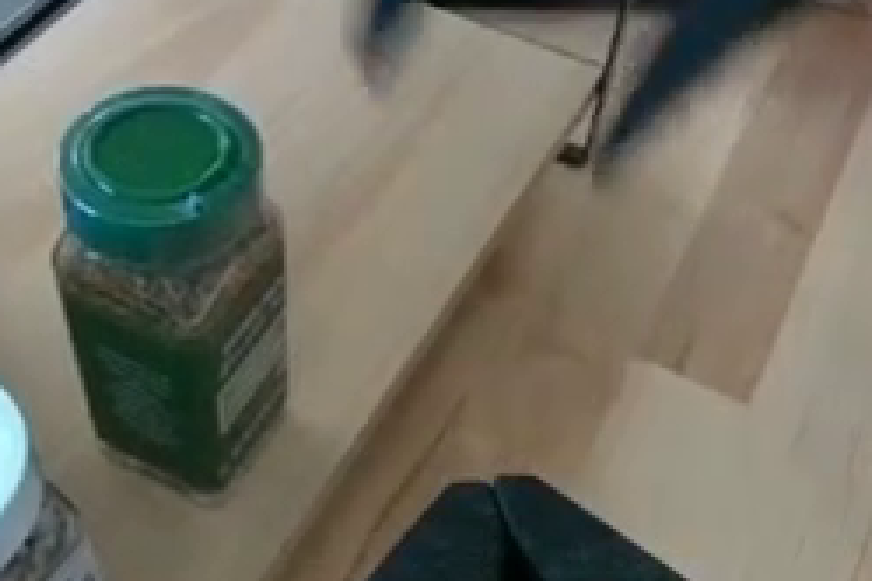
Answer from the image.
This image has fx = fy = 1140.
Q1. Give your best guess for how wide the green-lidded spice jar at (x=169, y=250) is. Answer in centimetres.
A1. 5.3 cm

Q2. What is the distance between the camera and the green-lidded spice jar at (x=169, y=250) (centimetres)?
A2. 24.3 cm

